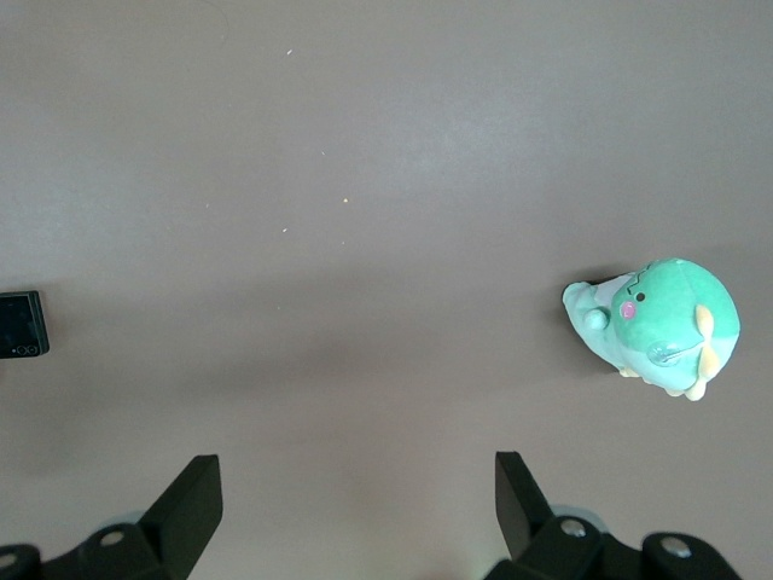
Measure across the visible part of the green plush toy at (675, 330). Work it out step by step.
Physical size: about 13.5 cm
Edges: (606, 280), (724, 365)
Apparent size = sqrt((724 - 606)^2 + (365 - 280)^2) = 145 px
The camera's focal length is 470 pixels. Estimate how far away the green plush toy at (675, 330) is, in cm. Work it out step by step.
Distance = focal length * physical size / apparent size = 470 * 13.5 / 145 = 43.8 cm
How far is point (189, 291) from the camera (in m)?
0.59
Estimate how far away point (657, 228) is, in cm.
56.0
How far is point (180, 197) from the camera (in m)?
0.56
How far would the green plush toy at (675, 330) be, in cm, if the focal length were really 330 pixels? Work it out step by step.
Distance = focal length * physical size / apparent size = 330 * 13.5 / 145 = 30.7 cm
